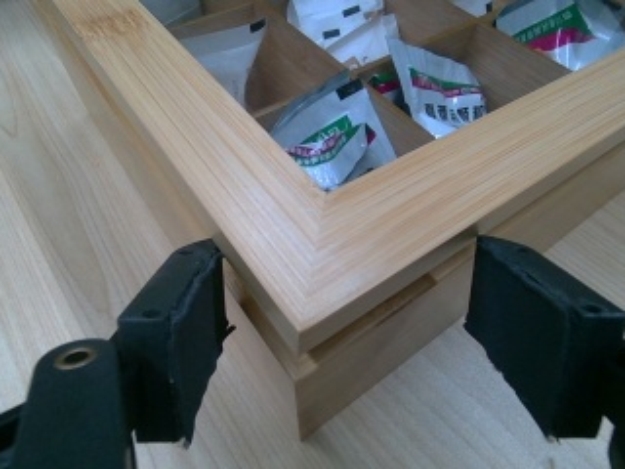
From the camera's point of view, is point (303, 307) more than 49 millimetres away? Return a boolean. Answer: true
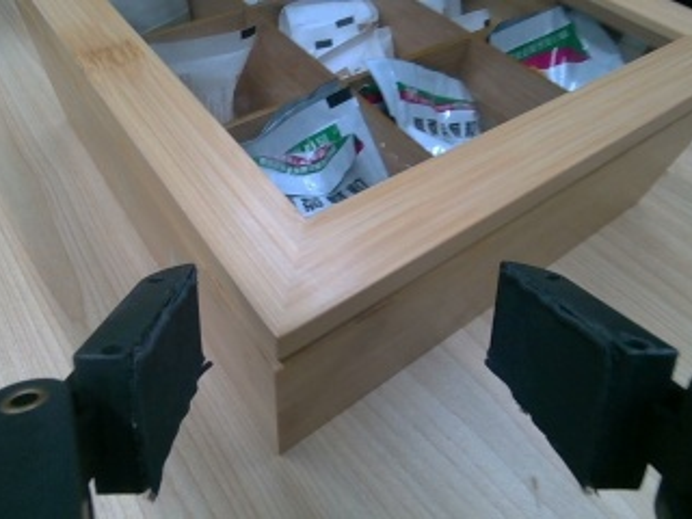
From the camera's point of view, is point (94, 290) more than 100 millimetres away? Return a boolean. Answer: true
